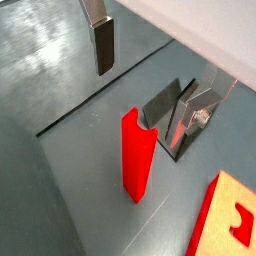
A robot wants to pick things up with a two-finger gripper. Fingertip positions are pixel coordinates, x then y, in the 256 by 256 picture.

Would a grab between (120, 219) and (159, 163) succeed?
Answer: No

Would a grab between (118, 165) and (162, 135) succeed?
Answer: Yes

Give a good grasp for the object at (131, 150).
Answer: [[117, 166], [154, 126]]

